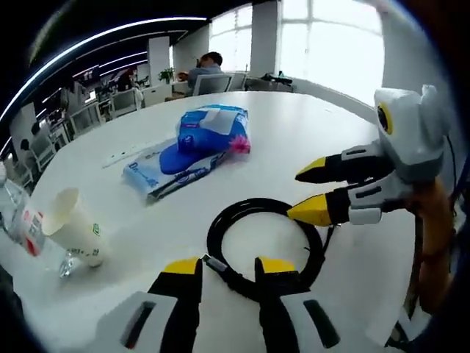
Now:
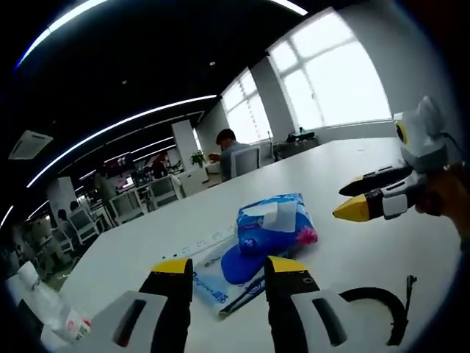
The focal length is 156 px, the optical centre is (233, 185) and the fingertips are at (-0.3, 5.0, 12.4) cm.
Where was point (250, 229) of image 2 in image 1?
[191, 128]
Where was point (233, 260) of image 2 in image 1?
[171, 154]
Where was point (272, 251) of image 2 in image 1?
[207, 152]
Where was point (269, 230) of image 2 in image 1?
[206, 129]
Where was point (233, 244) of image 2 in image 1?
[174, 142]
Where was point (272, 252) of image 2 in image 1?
[205, 152]
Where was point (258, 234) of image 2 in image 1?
[197, 134]
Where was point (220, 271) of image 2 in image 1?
[158, 162]
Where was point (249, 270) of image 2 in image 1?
[182, 163]
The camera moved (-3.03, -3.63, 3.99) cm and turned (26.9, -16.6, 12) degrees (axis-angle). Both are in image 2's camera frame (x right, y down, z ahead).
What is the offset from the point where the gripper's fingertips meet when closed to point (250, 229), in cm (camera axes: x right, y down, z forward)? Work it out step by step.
Match in image 1: (191, 128)
Lens distortion: too large to triangulate
Depth ≈ 25.2 cm
Right of the camera ≈ 2.9 cm
Down from the camera ≈ 7.3 cm
From the fingertips = (right, down, depth) - fingertips = (2.9, 7.3, 25.2) - (-0.3, 5.0, 12.4) = (3.2, 2.3, 12.8) cm
Would closing now pinch that exact spot? no
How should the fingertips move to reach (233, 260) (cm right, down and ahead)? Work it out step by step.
Match in image 1: (171, 154)
Lens distortion: too large to triangulate
Depth ≈ 24.8 cm
Right of the camera ≈ 0.1 cm
Down from the camera ≈ 12.9 cm
From the fingertips = (right, down, depth) - fingertips = (0.1, 12.9, 24.8) - (-0.3, 5.0, 12.4) = (0.4, 7.9, 12.4) cm
Would closing now pinch that exact spot? no
